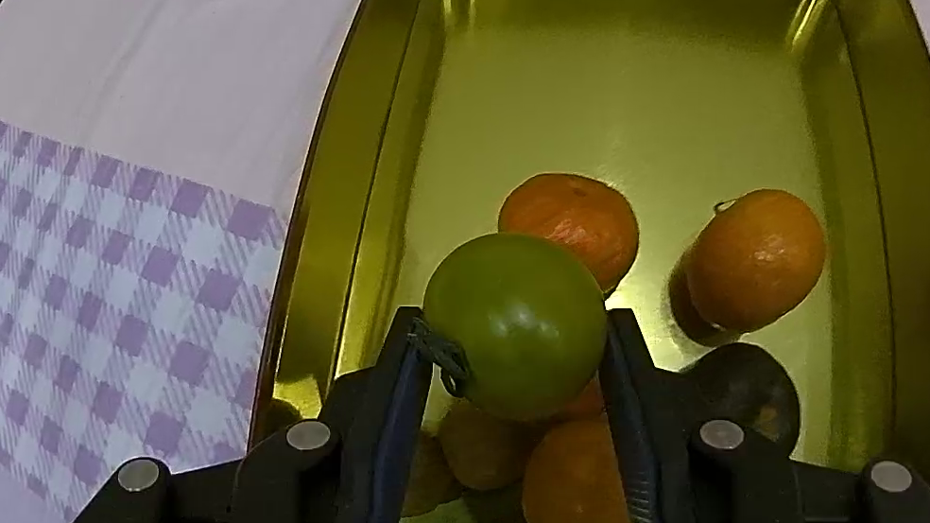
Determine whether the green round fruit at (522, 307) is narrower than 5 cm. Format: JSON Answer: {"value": true}
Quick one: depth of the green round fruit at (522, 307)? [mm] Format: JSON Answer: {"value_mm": 101}
